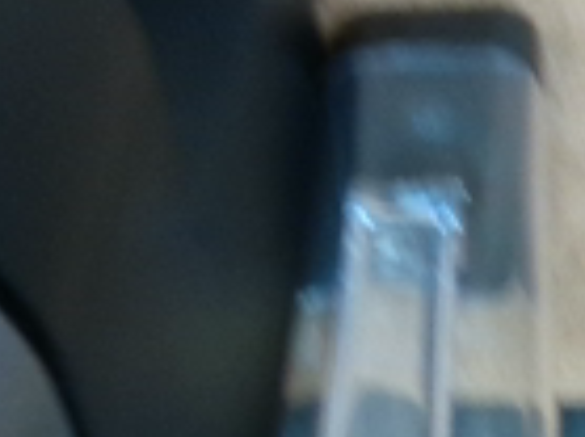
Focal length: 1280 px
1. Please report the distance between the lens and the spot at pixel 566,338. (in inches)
22.3 in.
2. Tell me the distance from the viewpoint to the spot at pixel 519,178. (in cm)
41.0 cm.
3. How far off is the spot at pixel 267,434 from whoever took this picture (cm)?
33.5 cm.
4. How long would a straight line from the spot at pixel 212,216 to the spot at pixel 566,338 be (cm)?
31.3 cm.
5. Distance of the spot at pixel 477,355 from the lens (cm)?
32.8 cm.
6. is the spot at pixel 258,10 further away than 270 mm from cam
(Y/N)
Y.
